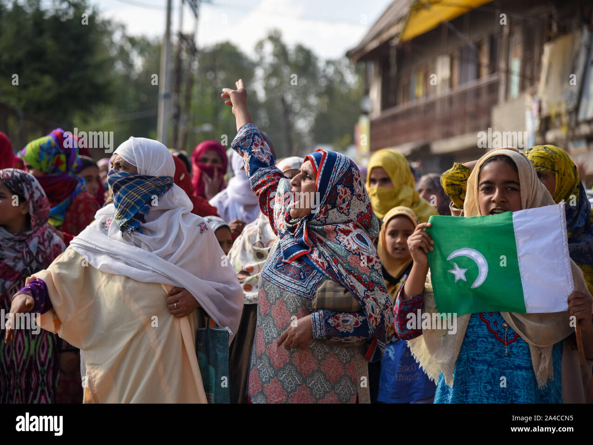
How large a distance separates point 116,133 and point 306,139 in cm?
2366

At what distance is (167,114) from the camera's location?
45.8 ft

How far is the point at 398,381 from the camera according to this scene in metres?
4.01

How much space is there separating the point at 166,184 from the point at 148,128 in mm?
45686

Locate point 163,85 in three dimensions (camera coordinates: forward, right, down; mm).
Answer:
(13547, -2767, -2849)

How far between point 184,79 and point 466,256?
151 ft

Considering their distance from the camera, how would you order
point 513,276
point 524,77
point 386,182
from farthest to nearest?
point 524,77 > point 386,182 > point 513,276

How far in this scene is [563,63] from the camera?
38.4 ft

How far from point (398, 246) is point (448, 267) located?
1.44 metres

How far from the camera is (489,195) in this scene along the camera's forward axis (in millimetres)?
2727

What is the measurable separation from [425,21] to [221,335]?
37.9 ft

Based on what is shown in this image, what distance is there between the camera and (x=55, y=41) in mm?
18621

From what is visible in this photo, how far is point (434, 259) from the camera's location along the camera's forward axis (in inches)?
107

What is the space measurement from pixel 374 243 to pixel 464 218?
1.65m

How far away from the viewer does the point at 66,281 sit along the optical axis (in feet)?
9.52

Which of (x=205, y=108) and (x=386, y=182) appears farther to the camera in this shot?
(x=205, y=108)

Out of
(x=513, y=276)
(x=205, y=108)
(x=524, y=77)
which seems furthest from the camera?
(x=205, y=108)

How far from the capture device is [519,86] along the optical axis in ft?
46.2

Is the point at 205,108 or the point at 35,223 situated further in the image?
the point at 205,108

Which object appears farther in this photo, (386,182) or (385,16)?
(385,16)

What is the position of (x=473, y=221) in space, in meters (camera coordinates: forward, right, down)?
(2.71, 0.73, 0.00)

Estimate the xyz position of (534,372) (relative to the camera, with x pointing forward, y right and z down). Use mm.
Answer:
(2575, 937, 592)

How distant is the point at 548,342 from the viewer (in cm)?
258
